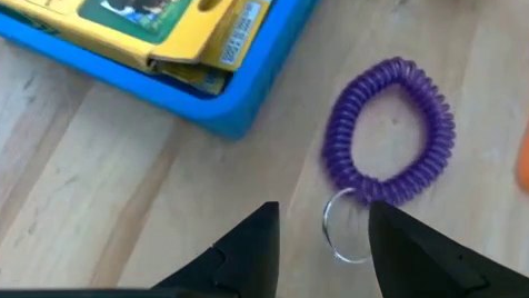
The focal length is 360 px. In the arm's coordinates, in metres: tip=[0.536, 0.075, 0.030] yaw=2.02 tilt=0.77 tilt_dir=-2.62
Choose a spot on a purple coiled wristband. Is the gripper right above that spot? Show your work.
Purple coiled wristband: pixel (389, 131)
Where the gripper would land: (321, 227)
Error right in the picture ≈ 0.027 m
Error up in the picture ≈ 0.035 m
Picture right, in the arm's axes = (cos(yaw), sin(yaw)) = (cos(2.02), sin(2.02)) = (-0.434, 0.901)
Picture up, in the arm's axes = (-sin(yaw), cos(yaw)) = (-0.901, -0.434)
Move = error right × picture right + error up × picture up = 0.027 × (-0.434, 0.901) + 0.035 × (-0.901, -0.434) = (-0.043, 0.009) m
Target = tip + move = (0.536, 0.075) + (-0.043, 0.009) = (0.493, 0.084) m
Length of the move = √((-0.043)² + 0.009²) = 0.044 m
Lined up (within 0.02 m)? 0.044 ≥ 0.02, so no
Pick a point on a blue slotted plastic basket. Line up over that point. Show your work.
Blue slotted plastic basket: pixel (215, 109)
Where the gripper would land: (321, 227)
Error right in the picture ≈ -0.025 m
Error up in the picture ≈ 0.015 m
Picture right, in the arm's axes = (cos(yaw), sin(yaw)) = (cos(2.02), sin(2.02)) = (-0.434, 0.901)
Picture up, in the arm's axes = (-sin(yaw), cos(yaw)) = (-0.901, -0.434)
Move = error right × picture right + error up × picture up = -0.025 × (-0.434, 0.901) + 0.015 × (-0.901, -0.434) = (-0.003, -0.029) m
Target = tip + move = (0.536, 0.075) + (-0.003, -0.029) = (0.533, 0.046) m
Length of the move = √((-0.003)² + (-0.029)²) = 0.029 m
Lined up before moving (within 0.02 m)? 0.029 ≥ 0.02, so no
